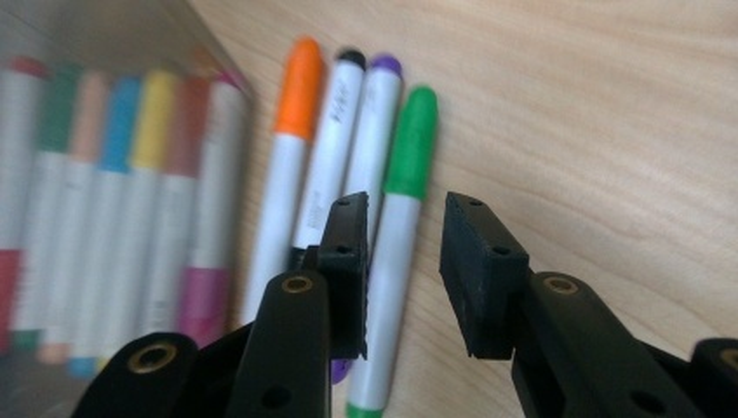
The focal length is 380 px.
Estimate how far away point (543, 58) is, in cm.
16.1
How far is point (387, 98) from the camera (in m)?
0.158
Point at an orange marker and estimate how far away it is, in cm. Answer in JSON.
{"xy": [300, 84], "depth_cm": 16.5}
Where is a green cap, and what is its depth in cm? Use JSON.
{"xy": [408, 169], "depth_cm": 15.0}
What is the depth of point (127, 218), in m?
0.164
